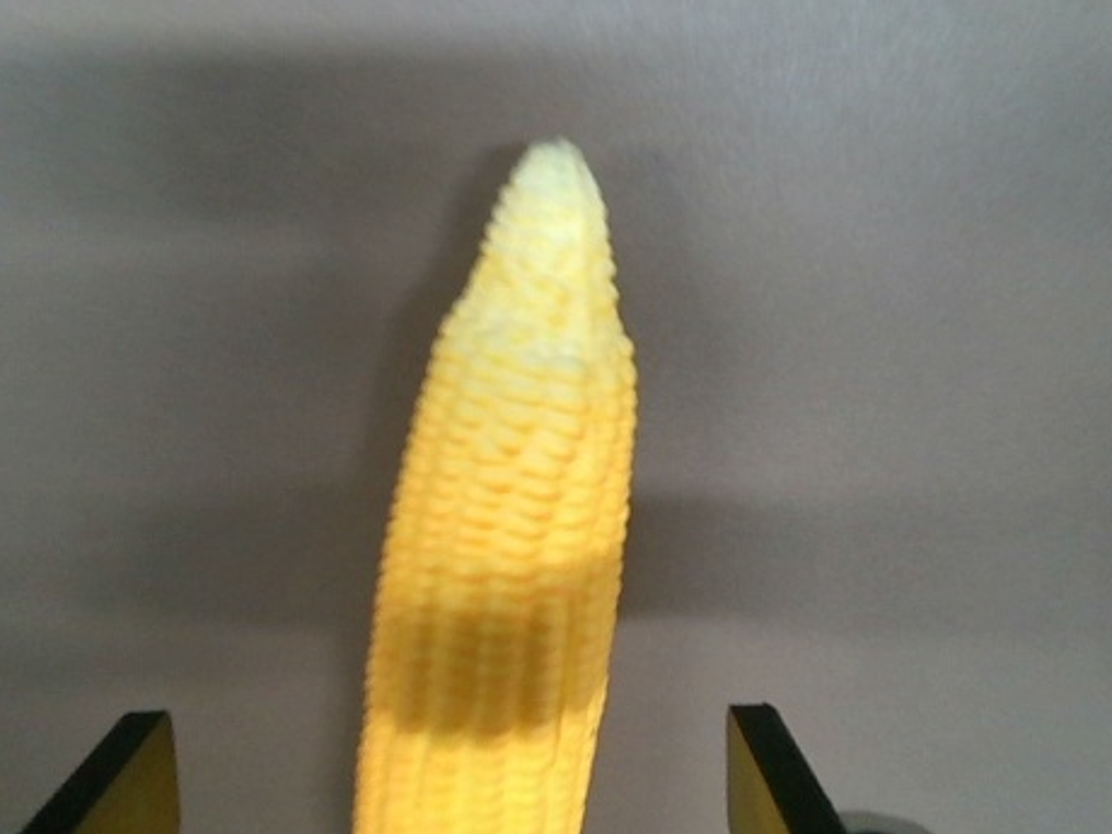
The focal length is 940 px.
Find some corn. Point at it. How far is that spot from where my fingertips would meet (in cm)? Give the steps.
Where the fingertips would meet: at (454, 721), depth ≈ 16.4 cm
Corn: at (501, 557), depth ≈ 14.9 cm
Forward = object depth - fingertip depth = 14.9 - 16.4 = -1.5 cm
Right of the fingertips ≈ 0.8 cm
Down from the fingertips ≈ -3.2 cm
Distance = sqrt(forward^2 + right^2 + down^2) = sqrt((-1.5)^2 + 0.8^2 + (-3.2)^2) = 3.6 cm
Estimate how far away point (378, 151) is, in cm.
17.1
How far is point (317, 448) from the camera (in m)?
0.191
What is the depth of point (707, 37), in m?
0.164
